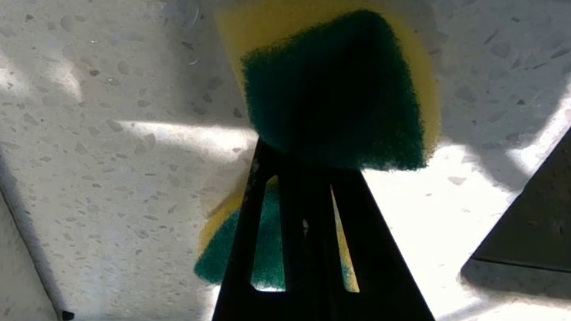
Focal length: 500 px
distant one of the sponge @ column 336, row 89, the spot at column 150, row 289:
spot at column 150, row 289
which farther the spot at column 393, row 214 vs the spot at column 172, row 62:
spot at column 393, row 214
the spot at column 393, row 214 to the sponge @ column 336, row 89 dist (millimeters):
59
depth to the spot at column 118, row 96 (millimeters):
124
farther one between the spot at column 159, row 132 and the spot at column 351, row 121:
spot at column 159, row 132
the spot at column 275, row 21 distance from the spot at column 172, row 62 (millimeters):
27
